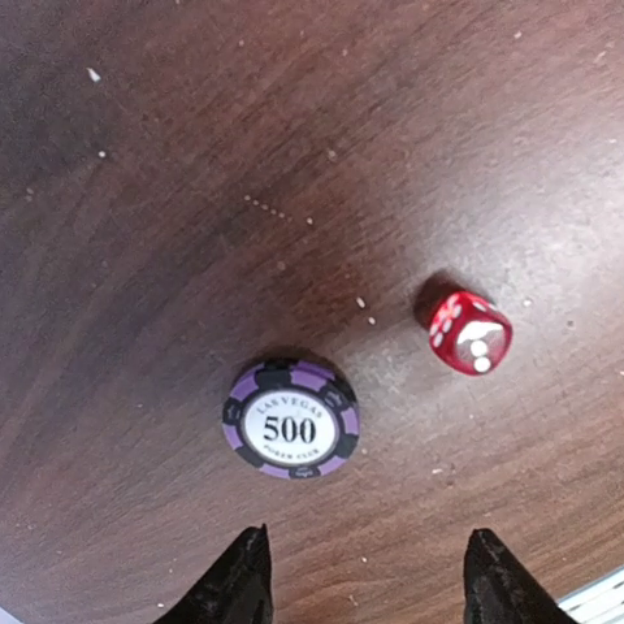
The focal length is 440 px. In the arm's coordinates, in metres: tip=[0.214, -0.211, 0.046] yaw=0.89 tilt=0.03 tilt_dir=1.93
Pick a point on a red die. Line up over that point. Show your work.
Red die: pixel (471, 334)
Going straight down, the gripper lands at: (364, 441)
Offset right in the image ≈ 0.025 m
Offset up in the image ≈ 0.044 m
Image right, in the arm's axes = (cos(yaw), sin(yaw)) = (cos(0.89), sin(0.89)) = (0.629, 0.777)
Image up, in the arm's axes = (-sin(yaw), cos(yaw)) = (-0.777, 0.629)
Move = offset right × image right + offset up × image up = 0.025 × (0.629, 0.777) + 0.044 × (-0.777, 0.629) = (-0.018, 0.047) m
Target = tip + move = (0.214, -0.211) + (-0.018, 0.047) = (0.196, -0.164) m
Distance to move = √((-0.018)² + 0.047²) = 0.050 m
Lined up before the move (within 0.02 m)? 0.050 ≥ 0.02, so no
